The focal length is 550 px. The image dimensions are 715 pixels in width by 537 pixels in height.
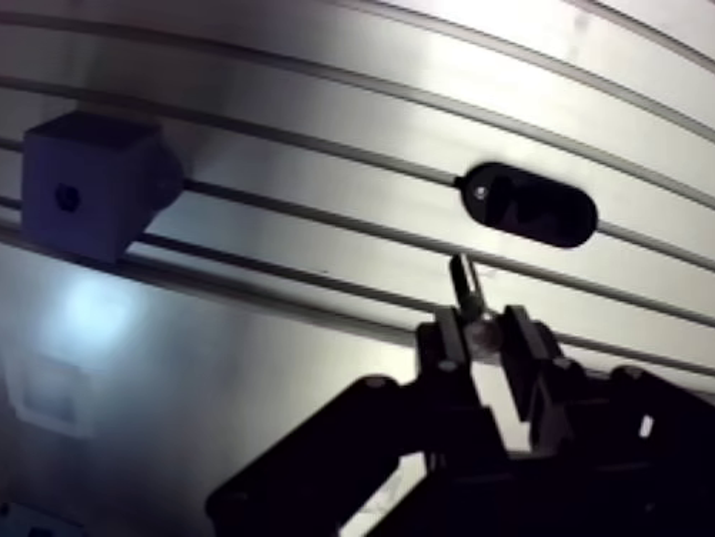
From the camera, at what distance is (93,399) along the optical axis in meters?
0.451

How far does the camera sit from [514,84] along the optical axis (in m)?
0.340

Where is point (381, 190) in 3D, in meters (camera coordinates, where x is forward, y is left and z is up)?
(0.376, -0.017, 0.054)

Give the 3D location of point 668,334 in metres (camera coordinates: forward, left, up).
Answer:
(0.424, -0.273, -0.058)

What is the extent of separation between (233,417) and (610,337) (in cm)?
32.9

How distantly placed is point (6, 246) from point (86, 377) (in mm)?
136

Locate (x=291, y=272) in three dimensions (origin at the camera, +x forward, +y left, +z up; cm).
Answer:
(41.0, 4.9, -0.3)

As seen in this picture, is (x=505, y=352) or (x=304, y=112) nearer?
(x=505, y=352)

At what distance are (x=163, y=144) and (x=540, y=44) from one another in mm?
266

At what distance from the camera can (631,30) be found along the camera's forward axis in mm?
322

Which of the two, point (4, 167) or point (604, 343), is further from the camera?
point (604, 343)

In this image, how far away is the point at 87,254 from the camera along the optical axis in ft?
1.060

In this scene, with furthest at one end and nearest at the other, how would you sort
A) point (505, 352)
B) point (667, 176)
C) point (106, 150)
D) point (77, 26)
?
point (667, 176)
point (77, 26)
point (106, 150)
point (505, 352)

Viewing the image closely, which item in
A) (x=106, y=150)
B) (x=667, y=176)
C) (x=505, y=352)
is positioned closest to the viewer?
(x=505, y=352)

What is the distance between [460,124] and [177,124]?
0.635 ft

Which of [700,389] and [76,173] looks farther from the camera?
[700,389]

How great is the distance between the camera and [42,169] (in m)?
0.299

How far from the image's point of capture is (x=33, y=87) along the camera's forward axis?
34.9 cm

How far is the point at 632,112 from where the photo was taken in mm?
342

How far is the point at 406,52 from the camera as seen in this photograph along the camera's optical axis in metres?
0.334

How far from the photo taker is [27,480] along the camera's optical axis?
0.509m

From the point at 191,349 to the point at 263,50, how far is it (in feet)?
0.772

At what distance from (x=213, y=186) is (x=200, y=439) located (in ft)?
0.764
